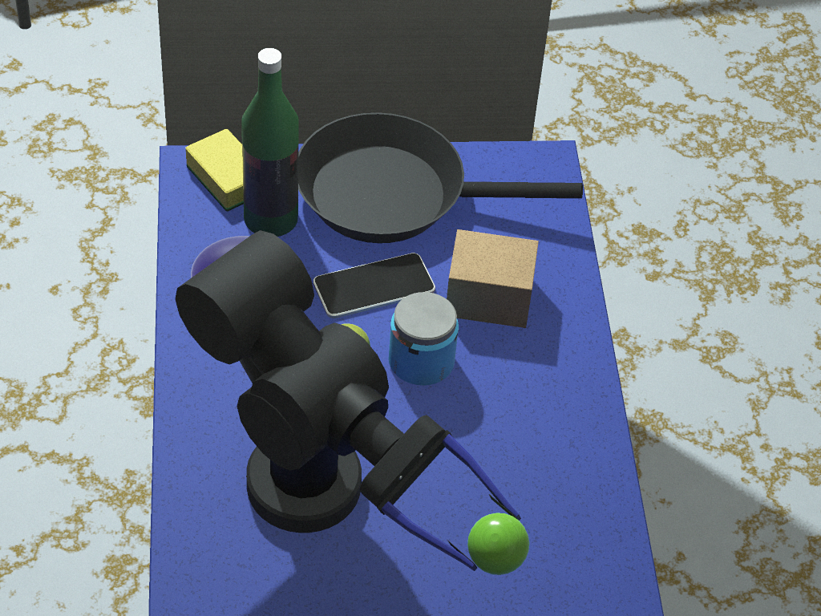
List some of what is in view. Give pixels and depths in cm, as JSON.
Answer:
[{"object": "bottle", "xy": [270, 153], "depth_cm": 240.3}, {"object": "pan", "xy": [394, 177], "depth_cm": 260.9}]

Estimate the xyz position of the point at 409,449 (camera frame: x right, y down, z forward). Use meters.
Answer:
(-0.001, 0.157, 2.014)

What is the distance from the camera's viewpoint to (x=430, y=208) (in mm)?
2573

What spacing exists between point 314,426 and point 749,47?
2490 millimetres

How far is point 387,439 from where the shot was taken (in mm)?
2026

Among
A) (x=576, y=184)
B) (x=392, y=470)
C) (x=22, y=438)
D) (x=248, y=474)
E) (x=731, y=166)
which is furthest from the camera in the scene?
(x=731, y=166)

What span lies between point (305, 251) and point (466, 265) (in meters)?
0.24

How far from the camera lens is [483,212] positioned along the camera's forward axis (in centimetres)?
257.9

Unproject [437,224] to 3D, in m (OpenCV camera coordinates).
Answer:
(0.038, -0.117, 2.559)

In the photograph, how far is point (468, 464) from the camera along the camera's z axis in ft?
6.61

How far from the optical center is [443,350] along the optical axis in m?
2.32

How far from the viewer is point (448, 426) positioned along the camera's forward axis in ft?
7.64

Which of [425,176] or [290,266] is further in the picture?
[425,176]

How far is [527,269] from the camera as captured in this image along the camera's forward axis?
2406mm

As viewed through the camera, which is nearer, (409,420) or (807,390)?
(409,420)

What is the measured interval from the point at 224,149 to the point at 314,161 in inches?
5.09

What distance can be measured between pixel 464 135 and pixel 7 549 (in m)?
1.09

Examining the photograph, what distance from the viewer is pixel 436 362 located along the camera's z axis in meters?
2.33
